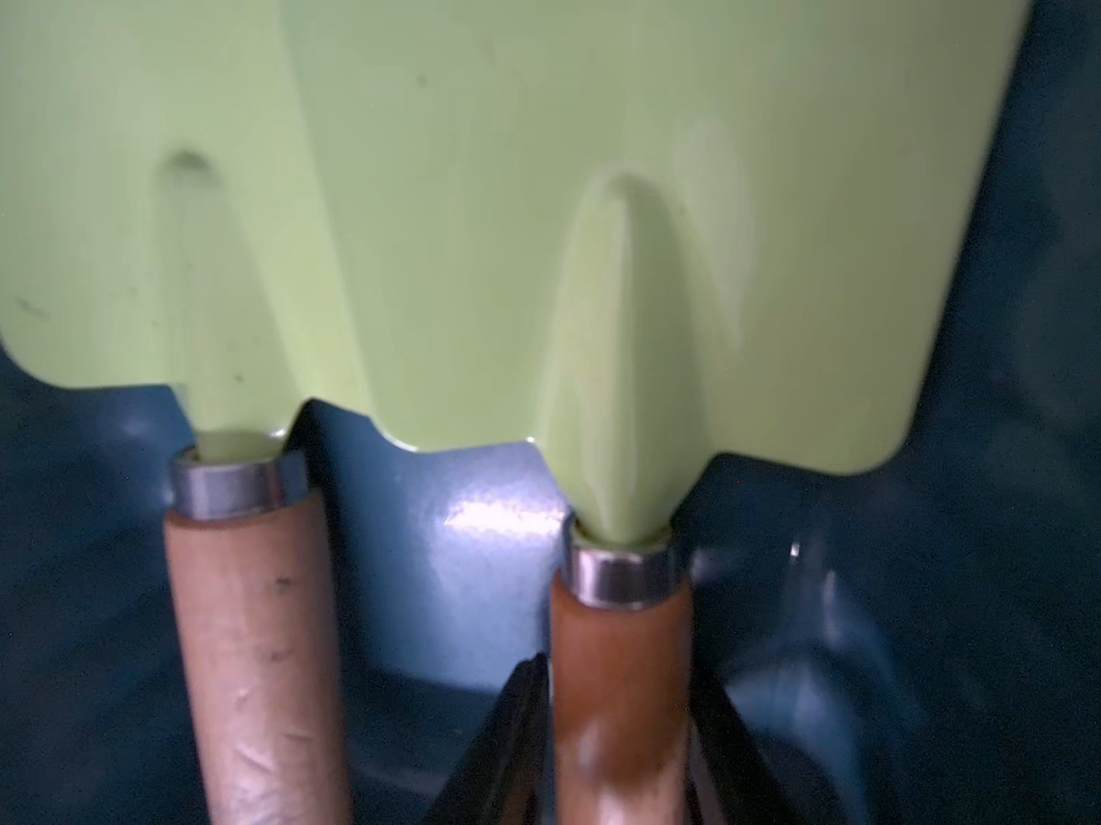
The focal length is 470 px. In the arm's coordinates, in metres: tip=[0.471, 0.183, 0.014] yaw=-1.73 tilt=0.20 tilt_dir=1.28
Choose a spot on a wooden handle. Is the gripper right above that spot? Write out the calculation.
Wooden handle: at (249, 568)
Going straight down, the gripper lands at: (611, 680)
Gap right in the picture ~ -0.057 m
Gap up in the picture ~ 0.032 m
Picture right, in the arm's axes = (cos(yaw), sin(yaw)) = (cos(-1.73), sin(-1.73)) = (-0.159, -0.987)
Picture up, in the arm's axes = (-sin(yaw), cos(yaw)) = (0.987, -0.159)
Move = gap right * picture right + gap up * picture up = -0.057 * (-0.159, -0.987) + 0.032 * (0.987, -0.159) = (0.041, 0.051) m
Target = tip + move = (0.471, 0.183) + (0.041, 0.051) = (0.512, 0.234) m
Length of the move = sqrt(0.041**2 + 0.051**2) = 0.065 m
Lined up (within 0.02 m)? 0.065 >= 0.02, so no
